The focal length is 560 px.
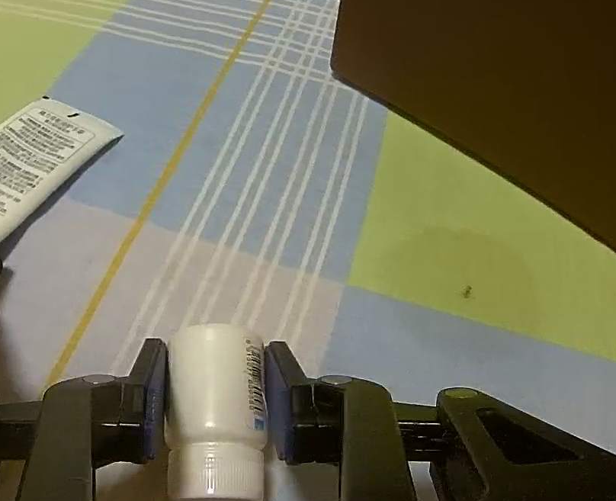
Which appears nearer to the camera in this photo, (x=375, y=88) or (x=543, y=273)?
(x=543, y=273)

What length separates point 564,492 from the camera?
0.06 m

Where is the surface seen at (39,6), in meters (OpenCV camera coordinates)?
(-0.141, -0.132, 0.263)

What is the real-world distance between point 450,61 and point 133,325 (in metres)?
0.15

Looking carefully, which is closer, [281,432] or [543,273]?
[281,432]

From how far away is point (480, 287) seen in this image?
0.20 metres

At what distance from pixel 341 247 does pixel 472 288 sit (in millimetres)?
51

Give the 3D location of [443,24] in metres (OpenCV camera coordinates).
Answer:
(0.054, -0.084, 0.201)

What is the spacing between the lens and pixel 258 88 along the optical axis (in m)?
0.24

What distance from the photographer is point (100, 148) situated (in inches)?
8.41

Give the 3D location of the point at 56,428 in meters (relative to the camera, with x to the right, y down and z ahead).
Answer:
(-0.036, 0.027, 0.076)

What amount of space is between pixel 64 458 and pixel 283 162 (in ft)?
0.55

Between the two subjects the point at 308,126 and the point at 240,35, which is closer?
the point at 308,126

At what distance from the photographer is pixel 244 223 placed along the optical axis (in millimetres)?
205

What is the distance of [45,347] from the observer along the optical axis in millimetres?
167

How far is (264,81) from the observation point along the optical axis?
24.8 cm

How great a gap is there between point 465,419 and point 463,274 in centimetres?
12.5

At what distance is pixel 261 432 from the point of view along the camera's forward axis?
5.02 inches

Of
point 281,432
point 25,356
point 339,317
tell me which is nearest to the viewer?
point 281,432

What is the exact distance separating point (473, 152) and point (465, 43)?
5.1cm

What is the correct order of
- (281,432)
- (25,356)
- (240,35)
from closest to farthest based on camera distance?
(281,432) < (25,356) < (240,35)

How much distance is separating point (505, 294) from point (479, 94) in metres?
0.08

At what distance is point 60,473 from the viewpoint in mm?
65
